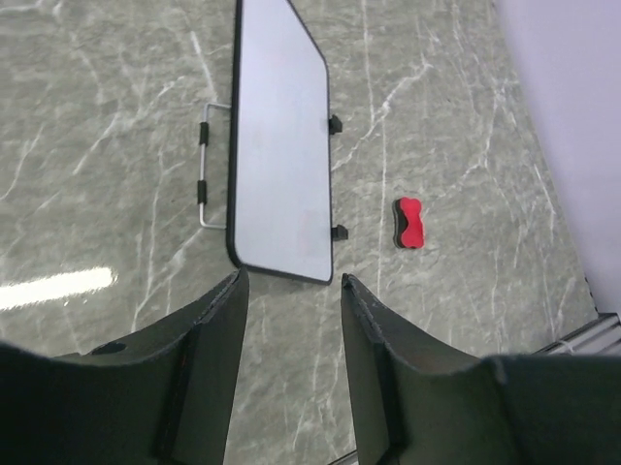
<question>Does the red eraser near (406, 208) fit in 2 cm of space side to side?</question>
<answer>Nope</answer>
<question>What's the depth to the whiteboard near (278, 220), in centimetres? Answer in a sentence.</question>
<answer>The whiteboard near (278, 220) lies at roughly 33.5 cm from the camera.</answer>
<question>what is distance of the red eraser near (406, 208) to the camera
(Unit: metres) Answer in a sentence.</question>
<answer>Relative to the camera, the red eraser near (406, 208) sits at a depth of 0.531 m.</answer>
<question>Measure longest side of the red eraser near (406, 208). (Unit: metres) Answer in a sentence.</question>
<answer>Judging from the image, the red eraser near (406, 208) is about 0.071 m long.</answer>
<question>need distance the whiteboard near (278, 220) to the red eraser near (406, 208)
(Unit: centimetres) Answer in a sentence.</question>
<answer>The distance from the whiteboard near (278, 220) to the red eraser near (406, 208) is 25.5 cm.</answer>
